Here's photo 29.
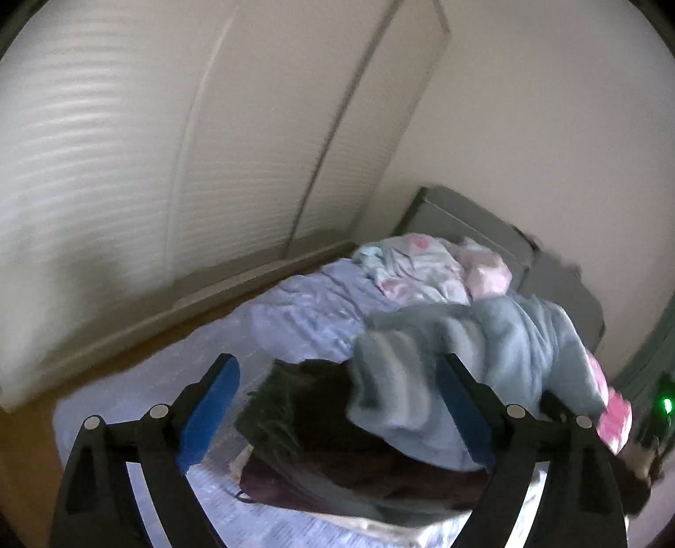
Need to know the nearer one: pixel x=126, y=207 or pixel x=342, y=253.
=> Pixel x=126, y=207 is the nearer one.
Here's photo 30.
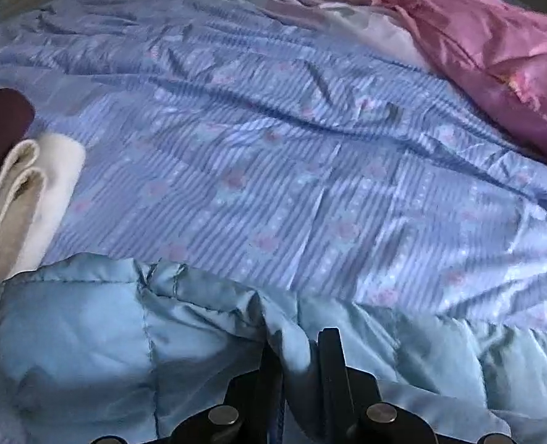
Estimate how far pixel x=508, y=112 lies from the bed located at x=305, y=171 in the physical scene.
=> Approximately 0.300m.
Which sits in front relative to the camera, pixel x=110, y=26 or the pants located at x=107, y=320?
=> Should be the pants located at x=107, y=320.
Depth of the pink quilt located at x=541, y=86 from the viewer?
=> Roughly 0.385m.
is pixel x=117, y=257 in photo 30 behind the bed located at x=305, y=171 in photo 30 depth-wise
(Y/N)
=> N
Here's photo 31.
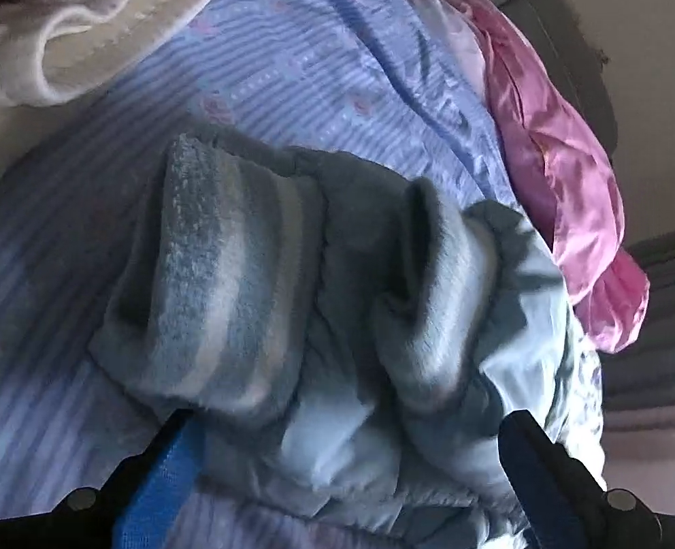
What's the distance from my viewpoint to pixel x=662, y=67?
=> 1.408m or so.
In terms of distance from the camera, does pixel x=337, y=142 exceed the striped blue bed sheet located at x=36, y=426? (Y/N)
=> Y
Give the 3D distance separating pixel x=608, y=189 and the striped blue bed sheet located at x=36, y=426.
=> It comes to 0.922m.
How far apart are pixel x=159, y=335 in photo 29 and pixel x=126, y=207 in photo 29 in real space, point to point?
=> 0.593m
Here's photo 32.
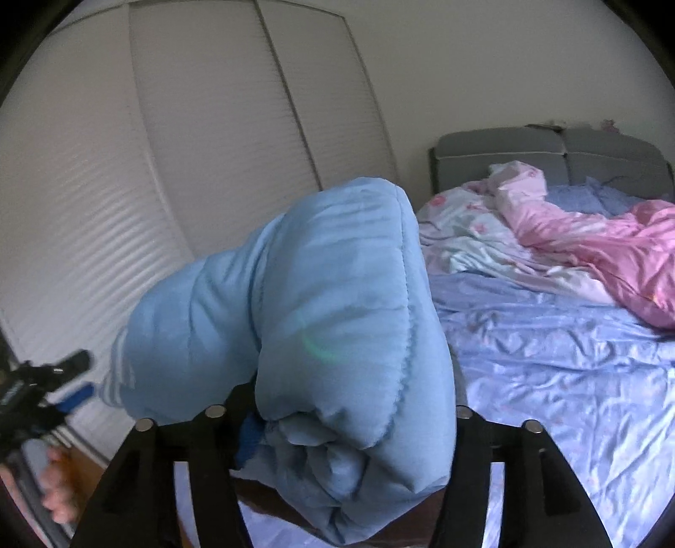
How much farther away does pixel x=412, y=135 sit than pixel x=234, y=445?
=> Looks like 1.690m.
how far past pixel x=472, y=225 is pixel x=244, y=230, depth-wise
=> About 0.307m further away.
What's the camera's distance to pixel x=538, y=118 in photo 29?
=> 1.421m.
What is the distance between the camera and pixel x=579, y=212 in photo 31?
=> About 0.562m from the camera.
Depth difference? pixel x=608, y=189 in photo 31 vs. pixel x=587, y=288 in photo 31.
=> Close to 0.100m.
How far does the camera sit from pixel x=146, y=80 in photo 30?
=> It's about 0.400m away.
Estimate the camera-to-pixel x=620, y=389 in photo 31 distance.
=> Maybe 1.542m.
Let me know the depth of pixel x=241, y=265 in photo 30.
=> Its depth is about 0.283m.
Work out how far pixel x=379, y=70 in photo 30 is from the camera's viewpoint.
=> It's about 0.447m away.
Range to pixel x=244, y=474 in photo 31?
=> Pixel x=244, y=474 in photo 31 sits about 0.132m away.
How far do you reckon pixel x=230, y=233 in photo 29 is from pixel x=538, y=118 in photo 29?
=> About 2.338m, straight-line.
